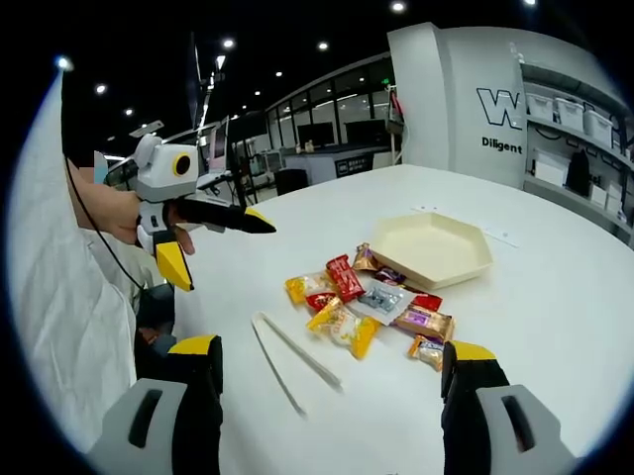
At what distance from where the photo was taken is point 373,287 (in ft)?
0.876

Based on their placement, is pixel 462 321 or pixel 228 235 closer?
pixel 462 321

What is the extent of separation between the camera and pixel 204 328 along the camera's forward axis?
0.244 m

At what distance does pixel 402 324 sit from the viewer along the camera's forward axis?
0.691 feet

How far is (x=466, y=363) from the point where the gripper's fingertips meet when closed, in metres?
0.078

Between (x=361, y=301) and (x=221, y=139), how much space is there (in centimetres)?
90.1

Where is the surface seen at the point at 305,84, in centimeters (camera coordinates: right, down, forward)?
(-57.5, -385.6, 384.5)

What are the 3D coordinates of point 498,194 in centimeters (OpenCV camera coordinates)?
(63.9, -19.9, 58.3)

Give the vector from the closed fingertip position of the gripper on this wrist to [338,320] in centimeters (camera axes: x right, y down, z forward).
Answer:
(-0.2, 2.4, 8.8)

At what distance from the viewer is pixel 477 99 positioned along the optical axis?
5.030ft

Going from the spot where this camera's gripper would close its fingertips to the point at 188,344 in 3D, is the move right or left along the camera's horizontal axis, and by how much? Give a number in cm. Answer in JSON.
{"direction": "left", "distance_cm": 8.3}

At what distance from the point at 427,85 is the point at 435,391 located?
285.4 cm

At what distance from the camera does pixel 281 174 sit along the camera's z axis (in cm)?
278.8

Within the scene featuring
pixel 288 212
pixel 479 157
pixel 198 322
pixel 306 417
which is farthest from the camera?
pixel 479 157

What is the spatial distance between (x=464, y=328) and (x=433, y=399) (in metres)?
0.097

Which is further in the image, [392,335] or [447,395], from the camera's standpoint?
[392,335]

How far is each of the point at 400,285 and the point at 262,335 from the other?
0.187 meters

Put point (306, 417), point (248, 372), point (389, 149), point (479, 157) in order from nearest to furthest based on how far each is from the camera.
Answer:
point (306, 417) < point (248, 372) < point (479, 157) < point (389, 149)

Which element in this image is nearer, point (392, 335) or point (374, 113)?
point (392, 335)

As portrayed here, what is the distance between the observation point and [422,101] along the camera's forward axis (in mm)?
1933

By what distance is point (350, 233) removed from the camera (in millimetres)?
435

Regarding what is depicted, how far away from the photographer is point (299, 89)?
4.028 metres

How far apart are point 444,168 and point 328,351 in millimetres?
2687

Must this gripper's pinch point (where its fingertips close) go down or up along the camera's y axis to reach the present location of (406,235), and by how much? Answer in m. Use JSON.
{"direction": "up", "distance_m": 0.078}

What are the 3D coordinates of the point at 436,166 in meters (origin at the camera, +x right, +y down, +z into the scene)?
(1.349, -1.017, 2.270)

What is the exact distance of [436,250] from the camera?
33.0cm

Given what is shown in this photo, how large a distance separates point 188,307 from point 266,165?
4926 millimetres
